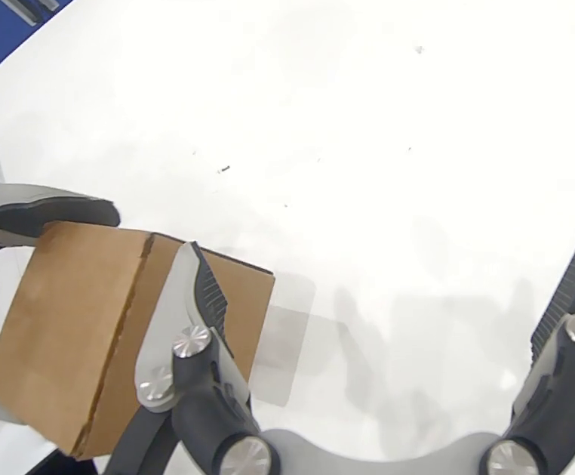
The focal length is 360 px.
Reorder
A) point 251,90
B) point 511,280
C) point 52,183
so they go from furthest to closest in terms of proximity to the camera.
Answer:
point 52,183, point 251,90, point 511,280

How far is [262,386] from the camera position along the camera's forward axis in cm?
26.0

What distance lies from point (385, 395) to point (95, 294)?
6.70 inches

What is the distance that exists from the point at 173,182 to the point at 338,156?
0.16 meters

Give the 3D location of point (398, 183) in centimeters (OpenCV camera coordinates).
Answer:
(8.9, -4.2, 26.7)

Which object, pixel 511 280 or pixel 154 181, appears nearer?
pixel 511 280

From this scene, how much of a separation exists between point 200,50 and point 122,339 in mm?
378

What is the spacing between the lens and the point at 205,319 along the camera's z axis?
9.9 centimetres

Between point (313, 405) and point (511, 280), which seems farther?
point (313, 405)

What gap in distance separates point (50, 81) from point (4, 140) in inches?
3.67

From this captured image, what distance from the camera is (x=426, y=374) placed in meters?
0.21

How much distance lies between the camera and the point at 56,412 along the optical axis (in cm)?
15.1

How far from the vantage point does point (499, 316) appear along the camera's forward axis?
0.21 meters

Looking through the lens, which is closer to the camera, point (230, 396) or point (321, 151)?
point (230, 396)

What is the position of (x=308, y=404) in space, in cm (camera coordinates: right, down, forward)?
(1.6, 11.0, 24.2)

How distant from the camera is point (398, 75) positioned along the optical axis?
30.3cm

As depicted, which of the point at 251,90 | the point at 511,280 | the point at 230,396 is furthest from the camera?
the point at 251,90

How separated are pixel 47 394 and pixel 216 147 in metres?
0.25

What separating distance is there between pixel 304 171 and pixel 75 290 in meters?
0.19

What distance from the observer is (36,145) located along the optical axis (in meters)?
0.48

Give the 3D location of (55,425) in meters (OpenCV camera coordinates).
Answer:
(-0.083, 0.068, 0.149)

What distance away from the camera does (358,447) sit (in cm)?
22.0

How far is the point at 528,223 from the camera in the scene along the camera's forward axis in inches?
8.49
